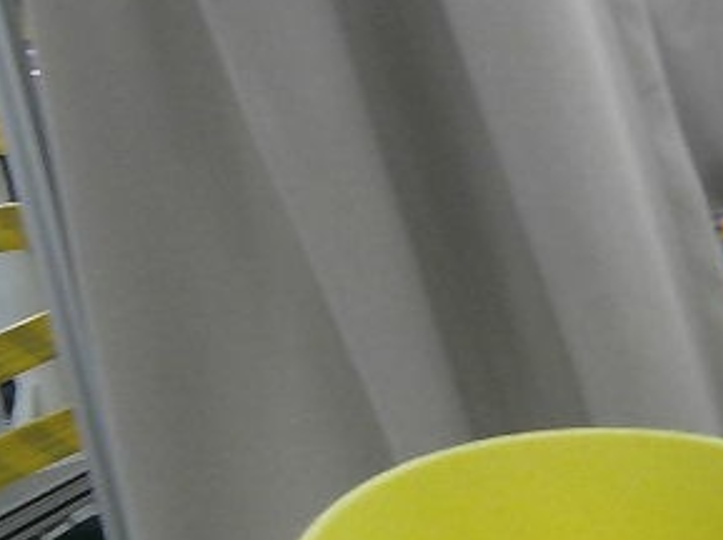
Input: Are the camera and the spot at (311, 446) less than 43 cm apart? True or false?
Output: false
Input: What's the distance to the spot at (278, 296) from the camera position in cm? No need to be exact.
Output: 104 cm
Input: quick check: the spot at (111, 281) or the spot at (536, 103) closer to cam?
Output: the spot at (536, 103)
Input: Along the viewing direction, how far away is the spot at (248, 403) in cm? No need to be exact.
Output: 103 cm
Input: Estimate the real-world distance between the spot at (536, 103) and the spot at (111, 281). (in cm) No need to be exact.
Output: 39 cm
Input: Estimate the distance from the camera to the spot at (181, 41). (in cm) No need to be exact.
Output: 104 cm
Input: How far does the spot at (313, 393) lie from the point of view of this shot in cm? No need to be exact.
Output: 103 cm
